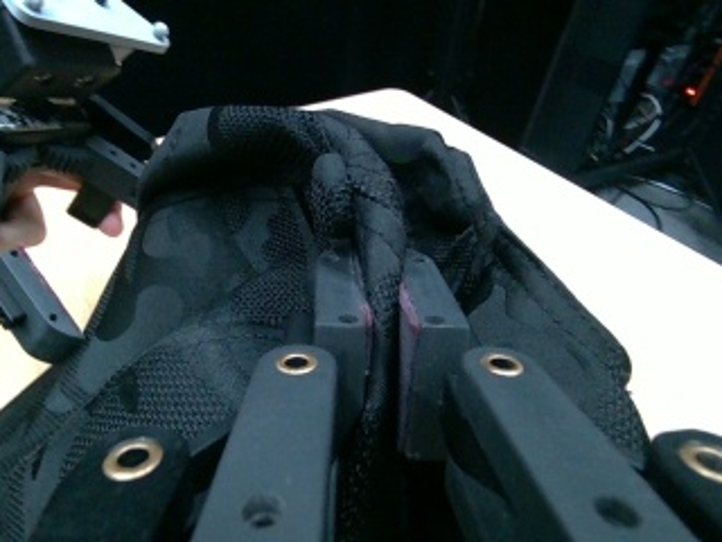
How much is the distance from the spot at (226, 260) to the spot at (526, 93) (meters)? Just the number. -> 1.61
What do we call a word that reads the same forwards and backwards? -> A word that reads the same both ways is called a palindrome.
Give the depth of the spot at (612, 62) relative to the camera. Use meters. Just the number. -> 1.49
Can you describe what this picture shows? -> A dark gripper pinches a piece of black patterned mesh fabric on a table, with another gripper and part of someone's hand at the left.
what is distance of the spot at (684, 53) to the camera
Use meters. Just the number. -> 1.78
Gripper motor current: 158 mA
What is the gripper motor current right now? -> The gripper motor current is 158 mA.
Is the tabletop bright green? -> No, it's a pale, whitish colour.
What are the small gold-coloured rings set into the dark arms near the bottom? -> Metal eyelets or bushings.
